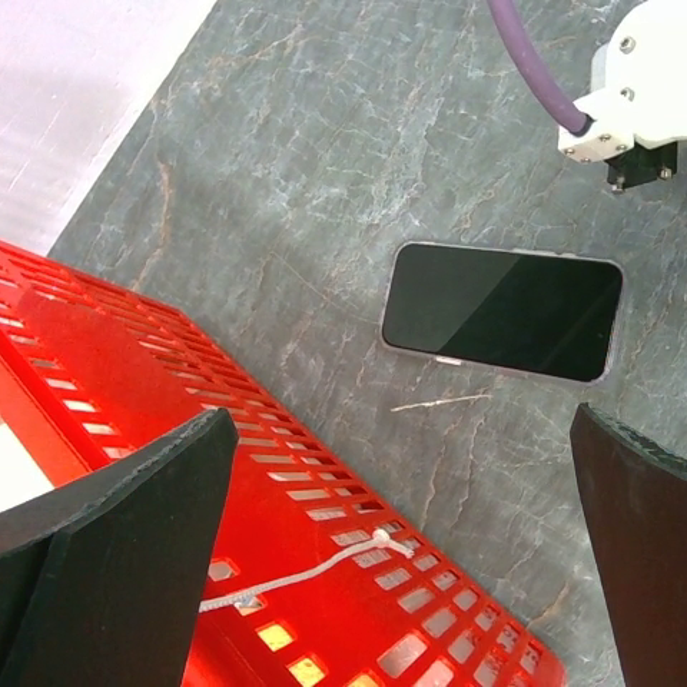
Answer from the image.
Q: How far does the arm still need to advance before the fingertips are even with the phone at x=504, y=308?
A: 7 inches
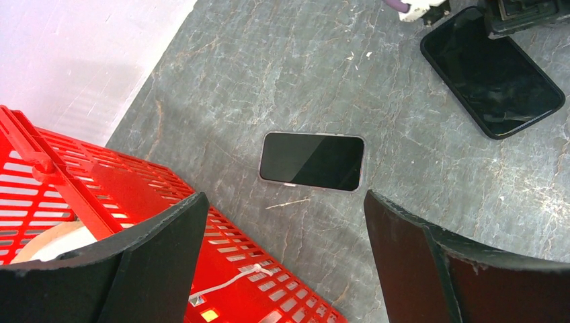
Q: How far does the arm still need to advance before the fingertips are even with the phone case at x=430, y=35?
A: 10 inches
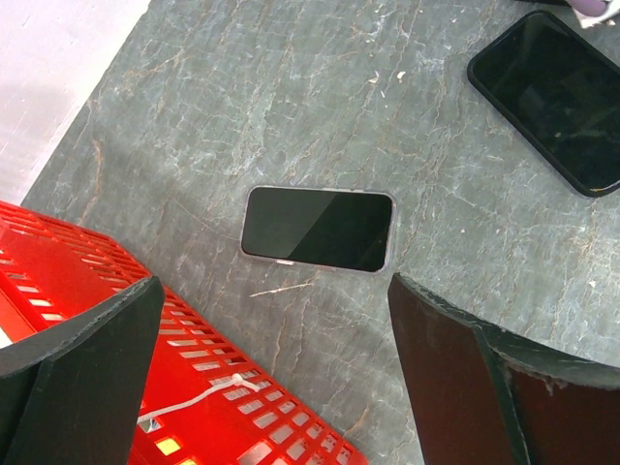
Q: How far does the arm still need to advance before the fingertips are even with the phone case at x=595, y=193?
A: 5 inches
